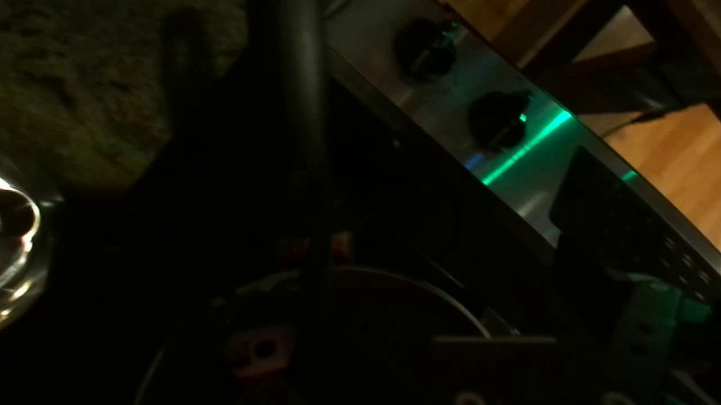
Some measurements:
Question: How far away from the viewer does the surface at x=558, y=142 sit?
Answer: The surface at x=558, y=142 appears at a camera distance of 0.334m.

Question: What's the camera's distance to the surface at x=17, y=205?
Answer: The surface at x=17, y=205 sits 0.250m from the camera.

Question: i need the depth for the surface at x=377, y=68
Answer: Along the camera's viewing axis, the surface at x=377, y=68 is 0.291m out.

